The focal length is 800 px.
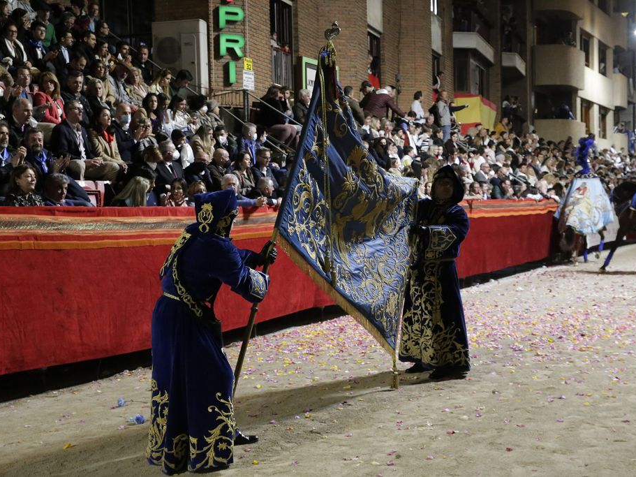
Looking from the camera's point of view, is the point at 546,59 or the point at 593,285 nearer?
the point at 593,285

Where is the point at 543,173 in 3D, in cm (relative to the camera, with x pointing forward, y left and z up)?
(2444, -687, 198)

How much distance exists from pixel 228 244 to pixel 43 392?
3.07m

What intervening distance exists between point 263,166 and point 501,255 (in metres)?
5.53

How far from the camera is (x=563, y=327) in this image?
30.8 ft

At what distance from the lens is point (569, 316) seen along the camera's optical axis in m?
10.2

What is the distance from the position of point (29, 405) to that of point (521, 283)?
10.1 metres

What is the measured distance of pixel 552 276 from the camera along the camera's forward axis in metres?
15.4

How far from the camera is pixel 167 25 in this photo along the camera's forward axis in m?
17.1

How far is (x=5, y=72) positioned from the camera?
9706 millimetres

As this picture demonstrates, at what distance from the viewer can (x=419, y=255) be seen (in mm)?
6901

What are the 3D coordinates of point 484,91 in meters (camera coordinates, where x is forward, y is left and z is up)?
(36.44, -7.55, 6.70)

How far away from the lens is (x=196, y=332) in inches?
174

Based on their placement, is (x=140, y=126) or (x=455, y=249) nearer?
(x=455, y=249)

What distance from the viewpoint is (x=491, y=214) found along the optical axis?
14609 mm

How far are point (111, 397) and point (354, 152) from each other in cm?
276

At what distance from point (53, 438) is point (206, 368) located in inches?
60.5

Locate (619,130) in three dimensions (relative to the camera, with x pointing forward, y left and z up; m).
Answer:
(48.44, -18.19, 6.49)

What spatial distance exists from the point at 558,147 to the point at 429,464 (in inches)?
1201

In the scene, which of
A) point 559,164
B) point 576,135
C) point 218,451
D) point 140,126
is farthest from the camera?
point 576,135

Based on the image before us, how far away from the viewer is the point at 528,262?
687 inches

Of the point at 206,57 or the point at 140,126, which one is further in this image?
the point at 206,57

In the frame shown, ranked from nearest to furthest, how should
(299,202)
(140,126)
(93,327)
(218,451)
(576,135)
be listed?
(218,451)
(299,202)
(93,327)
(140,126)
(576,135)
